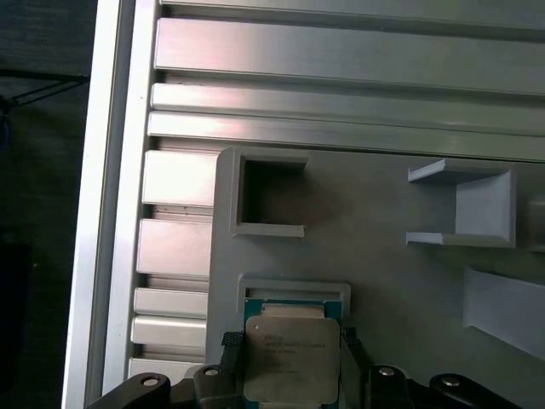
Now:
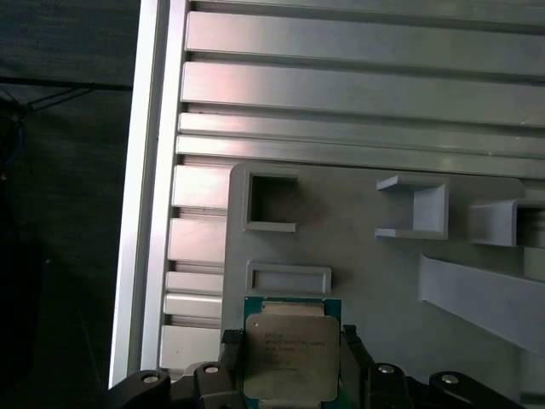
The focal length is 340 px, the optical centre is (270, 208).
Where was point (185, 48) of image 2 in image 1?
[160, 1]
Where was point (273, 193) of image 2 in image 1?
[273, 186]
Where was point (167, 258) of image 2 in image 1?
[136, 271]
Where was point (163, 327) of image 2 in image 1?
[131, 360]
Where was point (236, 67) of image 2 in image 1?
[225, 25]
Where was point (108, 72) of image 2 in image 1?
hidden
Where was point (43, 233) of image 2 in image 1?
[29, 236]
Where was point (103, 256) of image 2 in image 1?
hidden
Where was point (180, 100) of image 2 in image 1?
[154, 66]
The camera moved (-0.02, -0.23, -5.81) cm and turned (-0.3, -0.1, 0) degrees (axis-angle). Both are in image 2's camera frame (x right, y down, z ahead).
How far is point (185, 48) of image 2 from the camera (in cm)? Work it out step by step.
Match in image 1: (160, 1)
Lens distortion: small
Corrected for the turn = (160, 1) rotated by (0.3, 0.1, 0) degrees = (160, -1)
Parallax in y = -1 − 48 = -49 px
Pixels from centre = -1 − 208 = -209 px
Depth = (focal length × move down − pixels from centre × move ahead) ÷ parallax = (340 × (-0.23) − (-209) × (-5.81)) ÷ (-49) = (-78.2 − 1214.29) ÷ (-49) = -1292.49 ÷ (-49) = 26.4 cm
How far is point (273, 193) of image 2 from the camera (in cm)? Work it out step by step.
Match in image 1: (273, 186)
Lens distortion: small
Corrected for the turn = (273, 186) rotated by (0.3, 0.1, 0) degrees = (274, 184)
Parallax in y = 184 − 193 = -9 px, too small to triangulate
Estimated depth ≈ 24.7 cm
